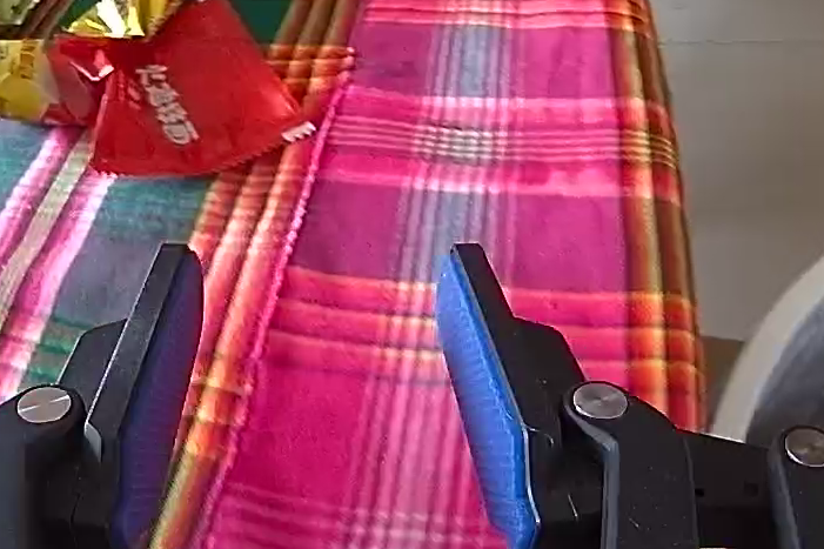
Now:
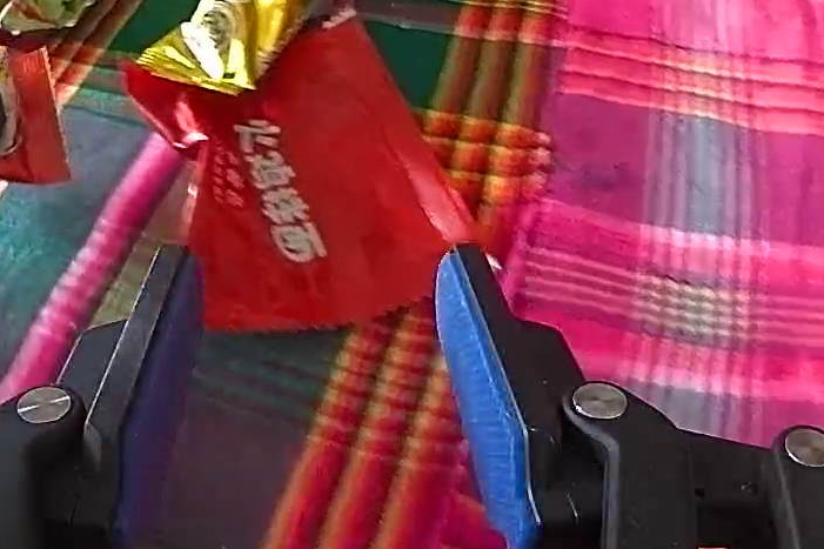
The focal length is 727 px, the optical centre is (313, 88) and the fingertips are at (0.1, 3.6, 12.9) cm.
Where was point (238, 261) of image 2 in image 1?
[137, 143]
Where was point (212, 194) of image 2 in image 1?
[117, 101]
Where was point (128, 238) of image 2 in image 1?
[66, 149]
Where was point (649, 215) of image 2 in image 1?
[429, 89]
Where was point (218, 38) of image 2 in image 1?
[119, 7]
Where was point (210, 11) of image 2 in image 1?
out of view
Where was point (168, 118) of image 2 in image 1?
[89, 65]
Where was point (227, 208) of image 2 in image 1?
[128, 110]
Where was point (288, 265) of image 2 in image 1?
[173, 145]
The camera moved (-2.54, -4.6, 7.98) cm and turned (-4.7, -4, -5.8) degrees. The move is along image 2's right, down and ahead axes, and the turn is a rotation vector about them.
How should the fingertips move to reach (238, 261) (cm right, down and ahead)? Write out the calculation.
Same point in image 1: (137, 143)
Lens distortion: small
Without the rotation = (137, 143) rotated by (4.7, 4, 5.8) degrees = (189, 68)
Parallax in y = 68 − 261 = -193 px
Pixels from centre = 68 − 88 = -20 px
Depth = (focal length × move down − pixels from centre × move ahead) ÷ parallax = (727 × (-4.6) − (-20) × 7.98) ÷ (-193) = (-3344.2 − (-159.6)) ÷ (-193) = -3184.6 ÷ (-193) = 16.5 cm
Right of the camera = (x − centre x) × depth ÷ focal length = (238 − 313) × 16.5 ÷ 727 = -1.7 cm
Down from the camera = (y − centre y) × depth ÷ focal length = (261 − 88) × 16.5 ÷ 727 = 3.9 cm
Offset = (right, down, depth) − fingertips = (-1.7, 3.9, 16.5) − (0.1, 3.6, 12.9) = (-1.8, 0.3, 3.6) cm
If I closed now, would that point be between the fingertips? no
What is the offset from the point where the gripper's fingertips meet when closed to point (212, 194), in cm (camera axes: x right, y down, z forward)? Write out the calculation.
Same point in image 1: (117, 101)
Lens distortion: small
Without the rotation = (117, 101) rotated by (4.7, 4, 5.8) degrees = (173, 25)
Parallax in y = 25 − 194 = -169 px
Pixels from centre = 25 − 88 = -63 px
Depth = (focal length × move down − pixels from centre × move ahead) ÷ parallax = (727 × (-4.6) − (-63) × 7.98) ÷ (-169) = (-3344.2 − (-502.74)) ÷ (-169) = -2841.46 ÷ (-169) = 16.8 cm
Right of the camera = (x − centre x) × depth ÷ focal length = (212 − 313) × 16.8 ÷ 727 = -2.3 cm
Down from the camera = (y − centre y) × depth ÷ focal length = (194 − 88) × 16.8 ÷ 727 = 2.4 cm
Offset = (right, down, depth) − fingertips = (-2.3, 2.4, 16.8) − (0.1, 3.6, 12.9) = (-2.4, -1.2, 3.9) cm
If I closed now, would that point be between the fingertips? no
